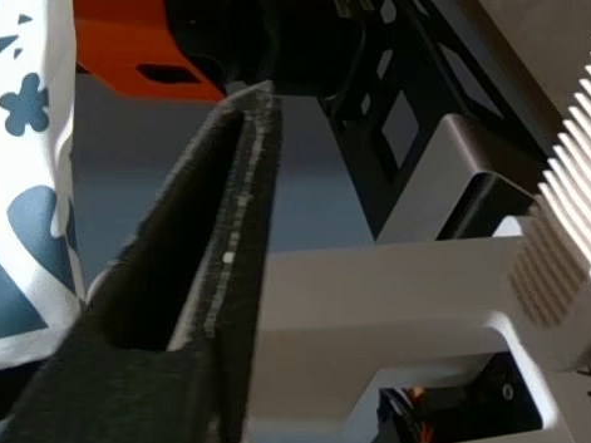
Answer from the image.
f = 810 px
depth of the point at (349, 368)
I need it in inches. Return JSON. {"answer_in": 16.2}
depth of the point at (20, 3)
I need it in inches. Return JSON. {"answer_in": 6.8}
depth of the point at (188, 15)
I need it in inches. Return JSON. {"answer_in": 22.8}
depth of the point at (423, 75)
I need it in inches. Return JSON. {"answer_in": 22.9}
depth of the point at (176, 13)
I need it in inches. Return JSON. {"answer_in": 22.7}
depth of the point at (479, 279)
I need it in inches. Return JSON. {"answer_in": 16.4}
